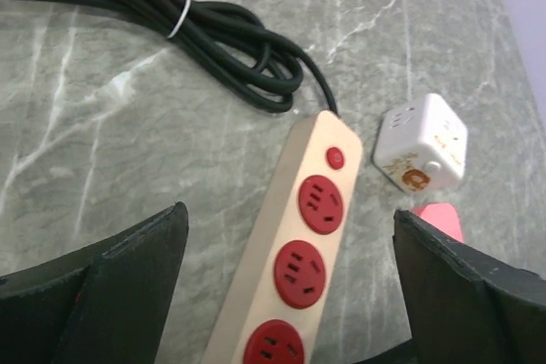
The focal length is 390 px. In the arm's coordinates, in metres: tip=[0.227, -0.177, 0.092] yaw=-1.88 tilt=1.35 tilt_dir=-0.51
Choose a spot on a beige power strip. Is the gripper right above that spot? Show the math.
Beige power strip: at (268, 323)
Spot straight below the gripper: (192, 246)
Gap right in the image ≈ 0.030 m
Gap up in the image ≈ -0.038 m
Image right, in the arm's axes = (cos(yaw), sin(yaw)) = (cos(-1.88), sin(-1.88)) = (-0.304, -0.953)
Image up, in the arm's axes = (-sin(yaw), cos(yaw)) = (0.953, -0.304)
Move = gap right × image right + gap up × image up = 0.030 × (-0.304, -0.953) + (-0.038) × (0.953, -0.304) = (-0.045, -0.017) m
New position = tip + move = (0.227, -0.177) + (-0.045, -0.017) = (0.182, -0.194) m
Length of the move = √((-0.045)² + (-0.017)²) = 0.048 m
Lined up (within 0.02 m)? 0.048 ≥ 0.02, so no
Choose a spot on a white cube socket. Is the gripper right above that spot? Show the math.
White cube socket: at (419, 153)
Spot straight below the gripper: (192, 246)
Gap right in the image ≈ 0.152 m
Gap up in the image ≈ 0.086 m
Image right, in the arm's axes = (cos(yaw), sin(yaw)) = (cos(-1.88), sin(-1.88)) = (-0.304, -0.953)
Image up, in the arm's axes = (-sin(yaw), cos(yaw)) = (0.953, -0.304)
Move = gap right × image right + gap up × image up = 0.152 × (-0.304, -0.953) + 0.086 × (0.953, -0.304) = (0.036, -0.171) m
New position = tip + move = (0.227, -0.177) + (0.036, -0.171) = (0.263, -0.348) m
Length of the move = √(0.036² + (-0.171)²) = 0.175 m
Lined up (within 0.02 m)? 0.175 ≥ 0.02, so no
